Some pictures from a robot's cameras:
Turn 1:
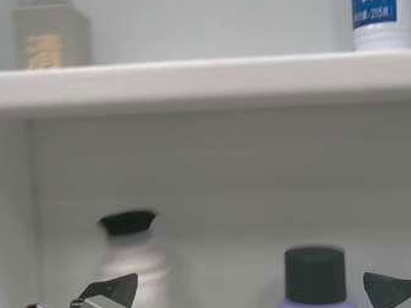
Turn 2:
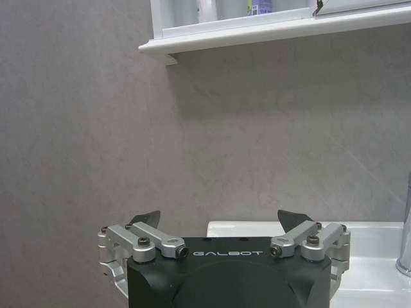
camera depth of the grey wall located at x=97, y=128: 62.8 cm.
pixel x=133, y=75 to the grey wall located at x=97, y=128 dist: 16.2 cm.
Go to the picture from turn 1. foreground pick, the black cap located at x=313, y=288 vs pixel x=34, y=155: The black cap located at x=313, y=288.
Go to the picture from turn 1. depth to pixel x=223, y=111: 31.6 cm.
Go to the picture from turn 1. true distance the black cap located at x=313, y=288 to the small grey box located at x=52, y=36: 19.6 cm.
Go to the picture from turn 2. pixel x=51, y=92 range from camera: 63.8 cm.
